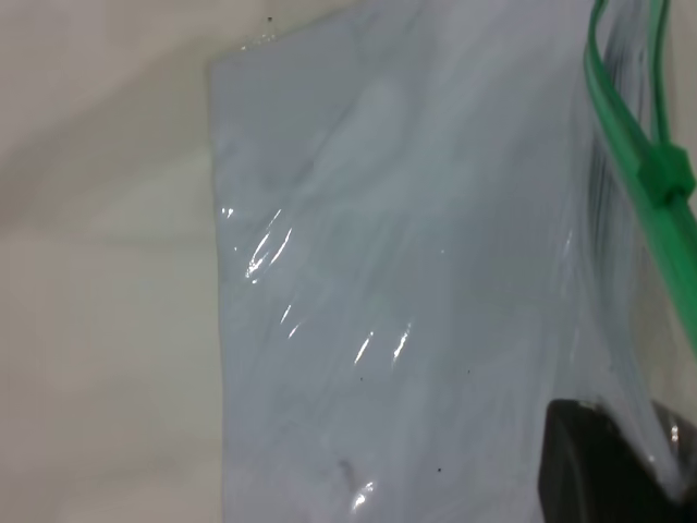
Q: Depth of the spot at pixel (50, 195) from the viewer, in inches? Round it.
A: about 15 inches
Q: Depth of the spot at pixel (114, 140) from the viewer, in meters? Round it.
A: about 0.37 meters
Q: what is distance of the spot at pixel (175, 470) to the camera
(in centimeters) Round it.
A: about 28 centimeters
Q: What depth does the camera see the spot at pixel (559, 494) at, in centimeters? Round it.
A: about 11 centimeters
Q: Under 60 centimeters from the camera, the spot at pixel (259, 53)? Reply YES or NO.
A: YES
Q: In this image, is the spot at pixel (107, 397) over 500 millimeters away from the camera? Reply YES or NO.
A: NO
